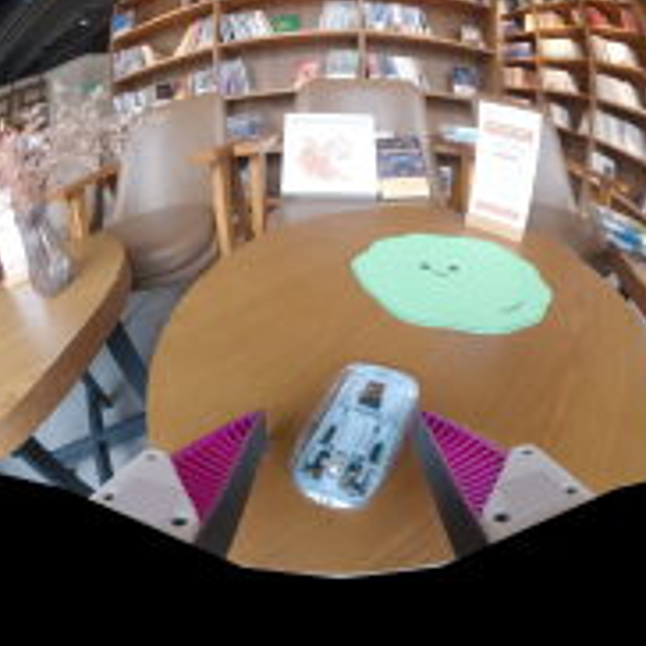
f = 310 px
Q1. Find which of the point at (601, 310) and the point at (278, 473) lies farther from the camera. Return JSON.
A1. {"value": "point at (601, 310)"}

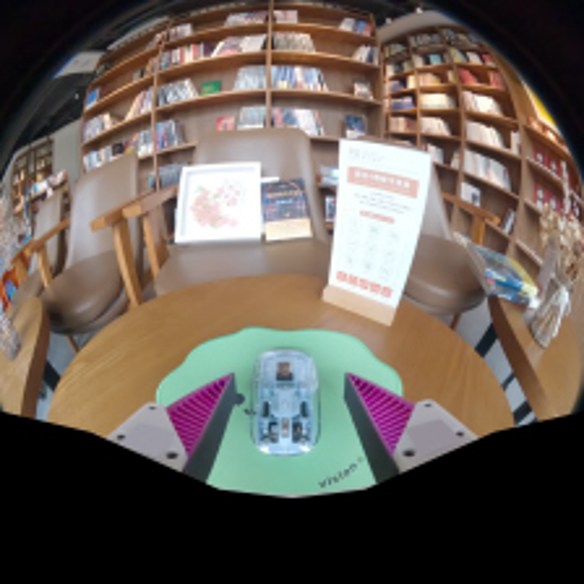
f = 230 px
Q2. Find which of the point at (233, 481) and the point at (303, 220) lies farther from the camera. Return JSON.
A2. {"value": "point at (303, 220)"}

